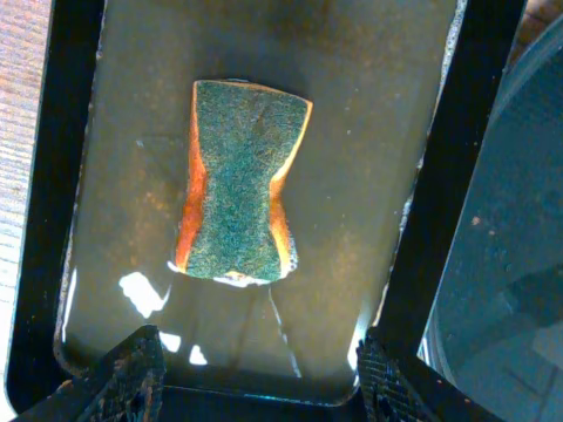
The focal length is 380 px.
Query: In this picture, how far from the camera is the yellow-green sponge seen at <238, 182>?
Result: 16.9 centimeters
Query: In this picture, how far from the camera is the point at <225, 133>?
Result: 16.5 centimeters
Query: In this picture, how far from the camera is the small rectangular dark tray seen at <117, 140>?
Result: 18.4 centimeters
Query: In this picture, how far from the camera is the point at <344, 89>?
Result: 19.9 centimeters
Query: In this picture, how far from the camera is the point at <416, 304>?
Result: 20.4 centimeters
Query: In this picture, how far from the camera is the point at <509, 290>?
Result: 23.9 centimeters
